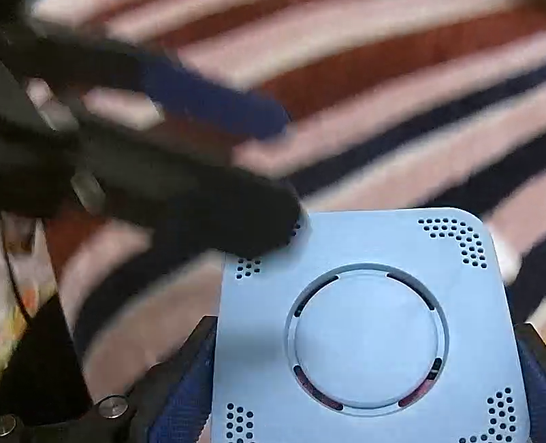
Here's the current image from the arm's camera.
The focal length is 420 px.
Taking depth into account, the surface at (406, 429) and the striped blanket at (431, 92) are 26.8 centimetres apart.
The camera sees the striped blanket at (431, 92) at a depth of 28.9 centimetres.
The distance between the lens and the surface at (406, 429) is 8.2 centimetres.
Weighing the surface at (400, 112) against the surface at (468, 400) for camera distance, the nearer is the surface at (468, 400).
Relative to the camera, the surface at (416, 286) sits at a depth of 10.2 centimetres.
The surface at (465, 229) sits 10.7 centimetres from the camera.
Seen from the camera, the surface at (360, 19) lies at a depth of 35.8 centimetres.
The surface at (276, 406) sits 9.0 centimetres from the camera.
